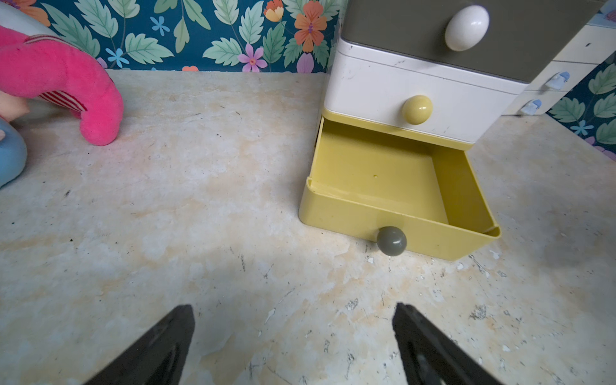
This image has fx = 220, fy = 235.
Operator: If the gripper slid straight sideways into the pale knob at <467, 27>, which side of the pale knob at <467, 27>, as the camera sees it, would take the hit, left or right?
Robot: Left.
Operator: To grab the grey ball knob at <390, 238>, should the gripper head left or right in the camera's view?
Robot: Right.
